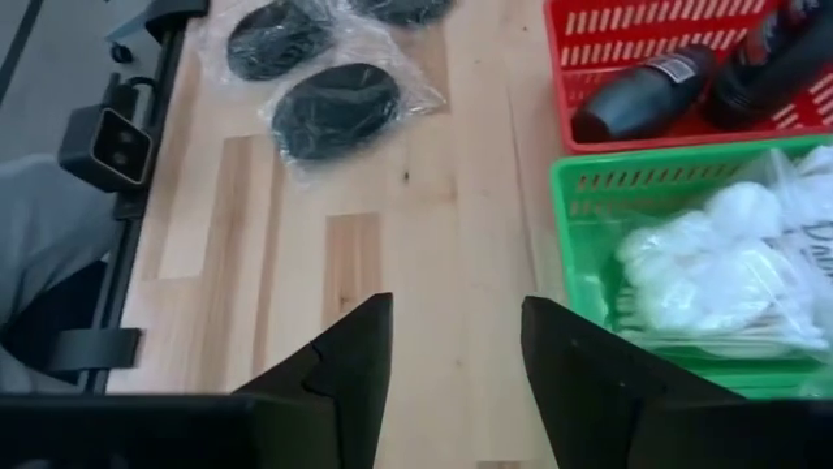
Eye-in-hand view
[request] What's the end-effector-frame vertical offset between the gripper's line and the red tray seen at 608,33?
[reply] 8.4cm up
[request] What's the hand-relative offset to the dark bottle seen at 782,56?
[reply] 17.4cm right, 6.6cm up, 13.5cm forward
[request] How big is the sideways gap from the hand to the red tray, and which way?
[reply] 11.6cm right
[request] Which way must you shift to be aligned with the adjoining green basket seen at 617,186: left or right?
[reply] Right
[request] From the fingertips, how far forward (along the gripper axis) is the adjoining green basket?
[reply] 13.2cm
